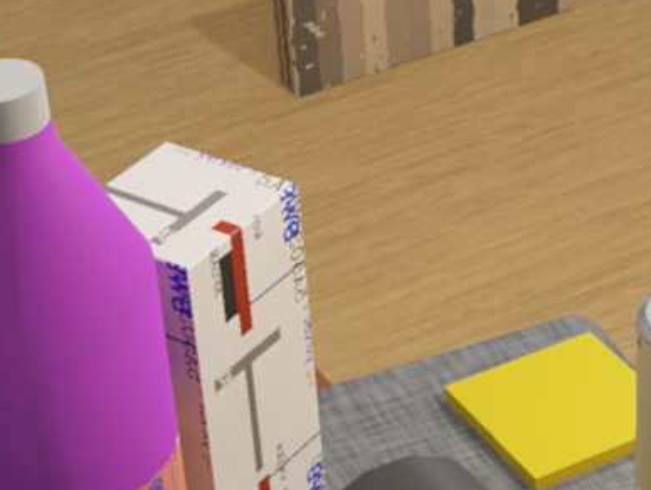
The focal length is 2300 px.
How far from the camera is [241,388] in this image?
0.911 metres

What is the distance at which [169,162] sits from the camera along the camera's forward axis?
0.923 metres

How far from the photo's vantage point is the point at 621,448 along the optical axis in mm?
1079

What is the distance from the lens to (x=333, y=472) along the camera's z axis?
1088 millimetres

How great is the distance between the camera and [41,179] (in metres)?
0.787
